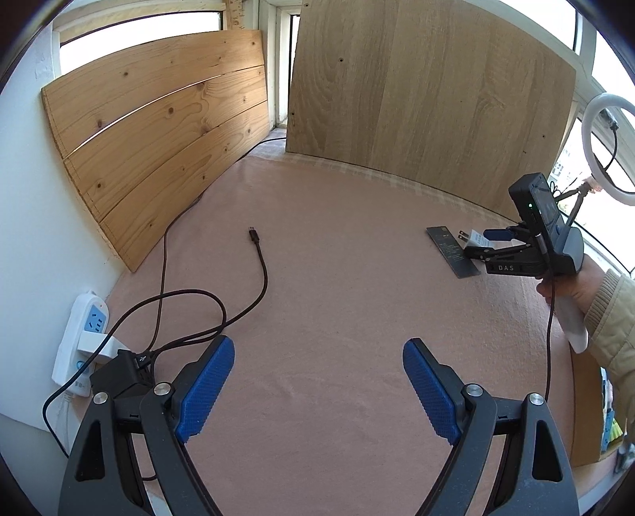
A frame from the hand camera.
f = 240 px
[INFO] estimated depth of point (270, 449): 17 cm
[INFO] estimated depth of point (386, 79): 32 cm
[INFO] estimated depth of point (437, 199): 40 cm
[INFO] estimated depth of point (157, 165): 25 cm
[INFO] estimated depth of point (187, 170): 31 cm
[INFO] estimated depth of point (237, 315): 23 cm
